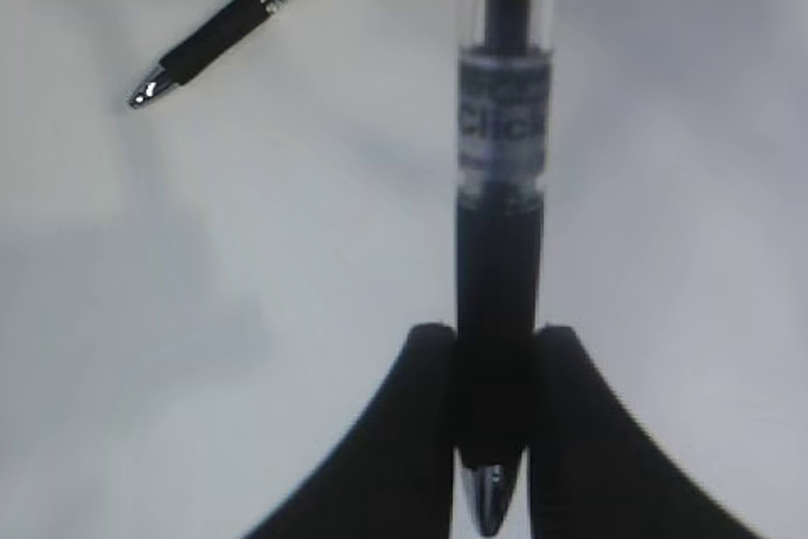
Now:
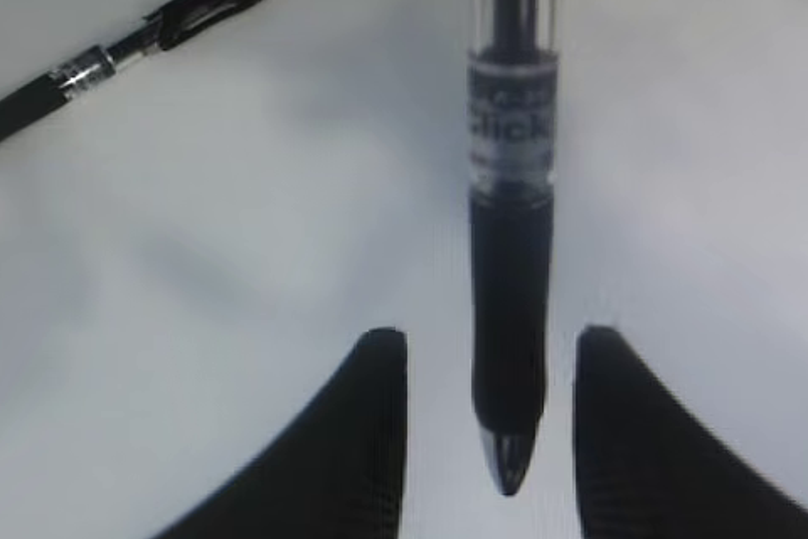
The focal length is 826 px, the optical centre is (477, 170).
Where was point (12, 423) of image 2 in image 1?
[256, 318]
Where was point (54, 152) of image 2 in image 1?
[263, 65]
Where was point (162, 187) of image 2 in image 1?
[363, 92]
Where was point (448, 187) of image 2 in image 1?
[645, 71]
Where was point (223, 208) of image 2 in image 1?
[421, 108]
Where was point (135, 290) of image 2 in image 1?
[349, 192]
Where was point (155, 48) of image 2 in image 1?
out of view
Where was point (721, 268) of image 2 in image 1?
out of view
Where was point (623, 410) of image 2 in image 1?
on the gripper
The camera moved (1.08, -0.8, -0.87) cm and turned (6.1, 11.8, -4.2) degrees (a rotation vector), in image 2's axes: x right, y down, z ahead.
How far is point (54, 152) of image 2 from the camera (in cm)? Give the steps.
In image 1: (263, 65)
Lens distortion: small
Corrected for the turn = (263, 65) rotated by (-6.1, -11.8, 4.2) degrees = (77, 126)
Shift in y = 126 − 152 = -26 px
Pixels from centre = 126 − 170 = -44 px
Depth = (focal length × move down − pixels from centre × move ahead) ÷ shift = (826 × (-0.8) − (-44) × (-0.87)) ÷ (-26) = (-660.8 − 38.28) ÷ (-26) = -699.08 ÷ (-26) = 26.9 cm
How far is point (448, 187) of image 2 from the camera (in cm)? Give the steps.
In image 1: (645, 71)
Lens distortion: small
Corrected for the turn = (645, 71) rotated by (-6.1, -11.8, 4.2) degrees = (476, 167)
Shift in x = 476 − 448 = 28 px
Pixels from centre = 476 − 477 = -1 px
Depth = (focal length × move right − pixels from centre × move ahead) ÷ shift = (826 × 1.08 − (-1) × (-0.87)) ÷ 28 = (892.08 − 0.87) ÷ 28 = 891.21 ÷ 28 = 31.8 cm
